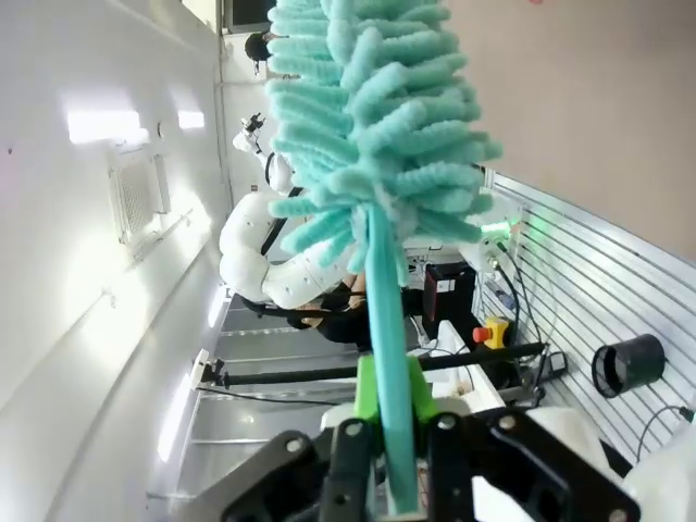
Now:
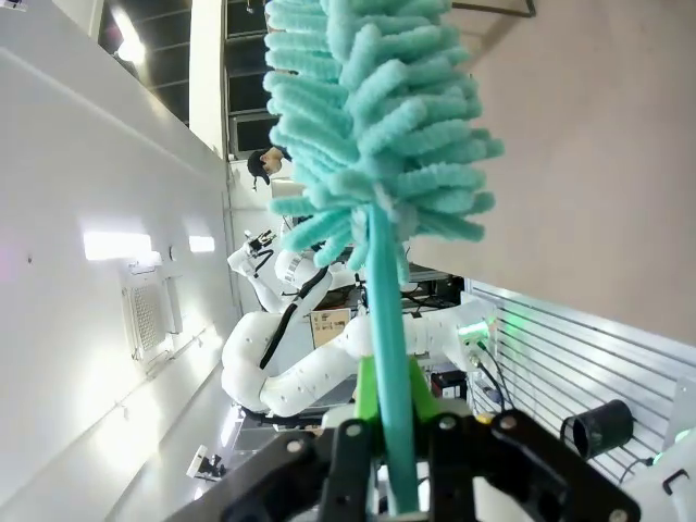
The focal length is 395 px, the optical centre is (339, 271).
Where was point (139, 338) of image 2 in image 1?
[126, 220]
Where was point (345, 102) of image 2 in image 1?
moved
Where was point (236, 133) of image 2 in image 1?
[231, 7]
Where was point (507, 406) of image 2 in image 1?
[522, 317]
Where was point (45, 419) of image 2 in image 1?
[31, 317]
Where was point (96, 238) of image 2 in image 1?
[81, 119]
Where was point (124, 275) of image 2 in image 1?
[110, 155]
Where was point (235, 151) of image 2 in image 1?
[229, 25]
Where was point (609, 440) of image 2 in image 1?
[638, 379]
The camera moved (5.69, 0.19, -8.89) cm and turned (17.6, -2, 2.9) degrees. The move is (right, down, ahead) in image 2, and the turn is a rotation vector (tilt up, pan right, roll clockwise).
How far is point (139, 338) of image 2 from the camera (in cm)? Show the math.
Same point in image 1: (126, 220)
Lens distortion: too large to triangulate
Depth by eye ≈ 266.5 cm
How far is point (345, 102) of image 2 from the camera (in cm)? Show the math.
Same point in image 1: it moved, so can't triangulate
Depth by eye ≈ 12.9 cm
